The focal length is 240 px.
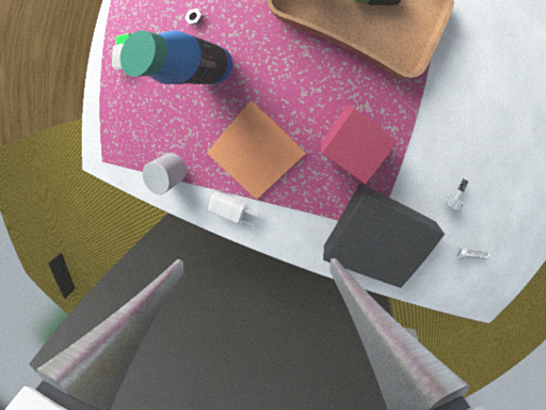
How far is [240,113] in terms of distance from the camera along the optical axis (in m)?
0.23

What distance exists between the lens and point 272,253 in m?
0.30

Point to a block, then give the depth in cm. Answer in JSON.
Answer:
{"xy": [357, 144], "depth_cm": 17.8}

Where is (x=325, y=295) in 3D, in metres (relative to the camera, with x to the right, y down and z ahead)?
(0.166, 0.284, 0.696)

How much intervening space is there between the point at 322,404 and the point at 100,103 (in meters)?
0.70

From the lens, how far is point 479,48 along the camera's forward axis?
14.2 centimetres

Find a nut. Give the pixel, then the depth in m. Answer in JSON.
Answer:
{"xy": [192, 14], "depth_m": 0.181}

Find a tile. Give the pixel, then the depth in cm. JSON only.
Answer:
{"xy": [255, 151], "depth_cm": 24.1}

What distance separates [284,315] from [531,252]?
0.59 meters

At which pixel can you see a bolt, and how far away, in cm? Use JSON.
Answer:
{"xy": [455, 199], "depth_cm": 20.8}

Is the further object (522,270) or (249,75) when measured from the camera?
(522,270)

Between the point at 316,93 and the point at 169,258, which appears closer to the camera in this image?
the point at 316,93

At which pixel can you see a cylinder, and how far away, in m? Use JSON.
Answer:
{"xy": [163, 173], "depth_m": 0.233}

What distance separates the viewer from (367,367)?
495 millimetres

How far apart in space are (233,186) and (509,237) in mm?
405

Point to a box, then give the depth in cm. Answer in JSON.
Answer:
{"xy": [382, 238], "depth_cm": 23.0}

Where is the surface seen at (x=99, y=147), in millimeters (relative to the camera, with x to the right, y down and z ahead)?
(-261, -86, 282)

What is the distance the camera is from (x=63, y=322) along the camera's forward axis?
0.33 meters

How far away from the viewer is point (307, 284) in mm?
714

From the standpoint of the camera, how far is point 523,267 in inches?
9.29

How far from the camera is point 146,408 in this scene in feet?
0.90

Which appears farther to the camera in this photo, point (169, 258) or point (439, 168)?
point (169, 258)

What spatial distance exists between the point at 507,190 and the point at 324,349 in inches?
21.08
